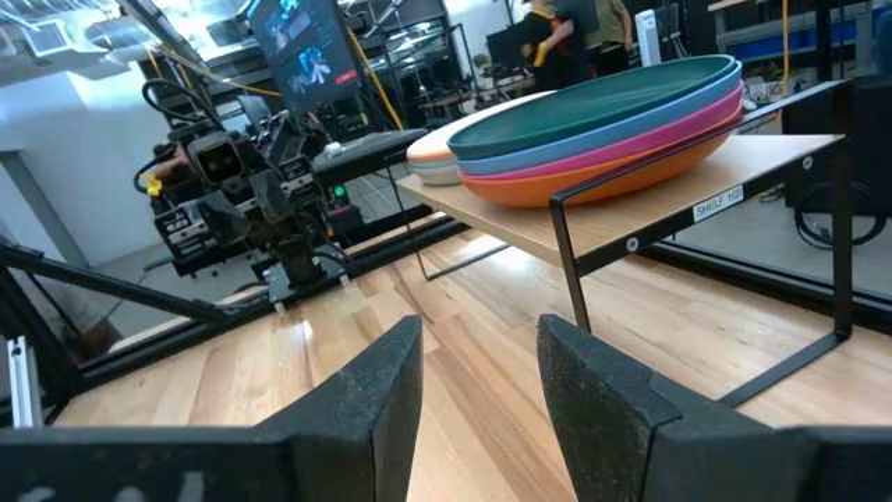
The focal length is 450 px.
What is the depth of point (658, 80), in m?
0.351
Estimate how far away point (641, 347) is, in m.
0.376
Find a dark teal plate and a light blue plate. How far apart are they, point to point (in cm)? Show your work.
Dark teal plate: at (611, 98), depth ≈ 37.3 cm
Light blue plate: at (633, 126), depth ≈ 24.1 cm
Difference across the image ≈ 7.1 cm
Depth difference = 37.3 − 24.1 = 13.2 cm
Distance = √(difference across the image² + depth difference²) = √(7.1² + 13.2²) = 15.0 cm
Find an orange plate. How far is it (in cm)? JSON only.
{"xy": [524, 193], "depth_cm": 28.1}
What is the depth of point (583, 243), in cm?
24.0
